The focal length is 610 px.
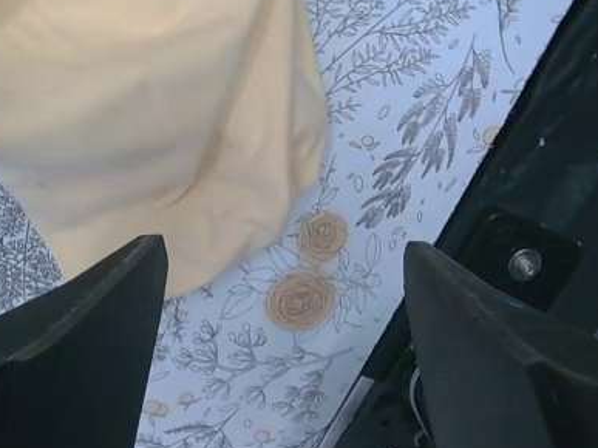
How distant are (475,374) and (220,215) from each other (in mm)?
207

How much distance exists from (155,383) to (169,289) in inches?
3.22

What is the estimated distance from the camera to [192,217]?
29.6cm

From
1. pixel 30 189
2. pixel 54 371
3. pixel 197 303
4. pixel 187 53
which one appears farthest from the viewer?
pixel 197 303

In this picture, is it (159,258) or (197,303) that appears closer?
(159,258)

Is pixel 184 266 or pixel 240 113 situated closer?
pixel 240 113

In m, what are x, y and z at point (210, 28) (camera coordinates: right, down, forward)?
(-0.037, -0.081, 0.245)

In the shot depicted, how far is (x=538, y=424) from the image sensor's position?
0.074 m

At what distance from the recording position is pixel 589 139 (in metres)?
0.327

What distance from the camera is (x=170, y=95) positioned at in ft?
0.808

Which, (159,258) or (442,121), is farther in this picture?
(442,121)

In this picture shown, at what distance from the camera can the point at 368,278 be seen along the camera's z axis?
1.122 feet

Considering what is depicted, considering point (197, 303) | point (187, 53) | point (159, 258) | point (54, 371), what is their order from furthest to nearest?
point (197, 303) > point (187, 53) > point (159, 258) > point (54, 371)

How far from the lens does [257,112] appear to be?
0.850 feet

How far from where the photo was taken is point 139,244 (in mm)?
136

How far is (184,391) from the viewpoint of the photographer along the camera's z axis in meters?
0.356

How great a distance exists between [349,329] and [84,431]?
0.877 ft

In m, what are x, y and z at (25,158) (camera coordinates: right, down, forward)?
(-0.116, -0.028, 0.253)

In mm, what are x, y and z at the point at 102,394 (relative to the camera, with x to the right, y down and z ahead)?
(-34, 29, 105)

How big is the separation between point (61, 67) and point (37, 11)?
23mm

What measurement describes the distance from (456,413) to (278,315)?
23.9 cm

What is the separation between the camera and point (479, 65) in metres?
0.299

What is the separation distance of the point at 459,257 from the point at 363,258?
0.054 metres
